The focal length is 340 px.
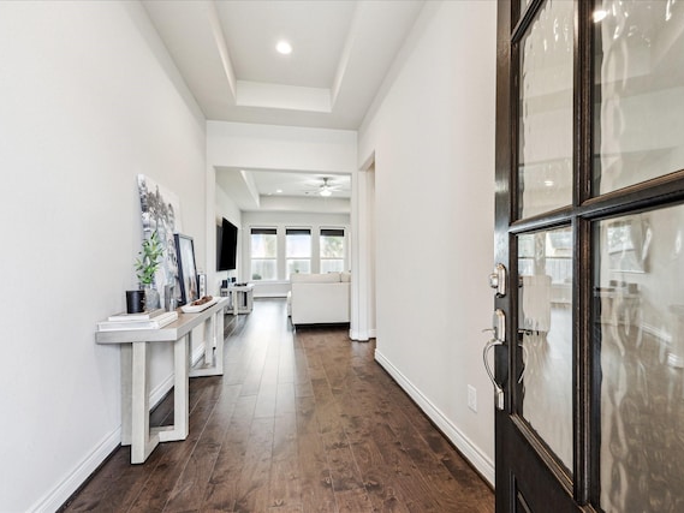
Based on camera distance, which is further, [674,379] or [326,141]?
[326,141]

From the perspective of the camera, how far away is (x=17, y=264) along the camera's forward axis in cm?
126

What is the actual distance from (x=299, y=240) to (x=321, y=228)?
0.75 m

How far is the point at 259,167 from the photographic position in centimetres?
426

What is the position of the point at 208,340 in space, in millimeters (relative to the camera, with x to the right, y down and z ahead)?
(-1350, 853, 3400)

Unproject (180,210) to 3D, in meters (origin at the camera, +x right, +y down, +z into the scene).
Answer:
(-1.47, -0.42, 3.07)

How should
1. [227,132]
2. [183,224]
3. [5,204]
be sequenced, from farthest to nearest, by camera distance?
[227,132], [183,224], [5,204]

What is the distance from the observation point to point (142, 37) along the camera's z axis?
7.74ft

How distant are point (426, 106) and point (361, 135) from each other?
79.9 inches

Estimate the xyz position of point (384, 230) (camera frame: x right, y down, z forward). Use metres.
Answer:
(0.43, -0.27, 3.40)

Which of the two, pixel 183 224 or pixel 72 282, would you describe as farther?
pixel 183 224

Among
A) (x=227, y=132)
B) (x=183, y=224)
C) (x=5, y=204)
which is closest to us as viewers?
(x=5, y=204)

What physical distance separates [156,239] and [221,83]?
1.84 m

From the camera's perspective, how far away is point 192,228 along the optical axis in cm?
355

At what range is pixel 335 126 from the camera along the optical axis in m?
4.33

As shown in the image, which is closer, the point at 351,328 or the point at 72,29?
the point at 72,29

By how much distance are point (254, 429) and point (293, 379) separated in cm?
90

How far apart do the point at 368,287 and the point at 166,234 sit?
102 inches

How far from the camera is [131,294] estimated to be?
1.88 metres

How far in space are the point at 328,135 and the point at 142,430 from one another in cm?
375

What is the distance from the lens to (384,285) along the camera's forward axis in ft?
11.2

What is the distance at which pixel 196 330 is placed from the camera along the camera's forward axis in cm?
370

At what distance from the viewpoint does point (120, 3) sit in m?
2.06
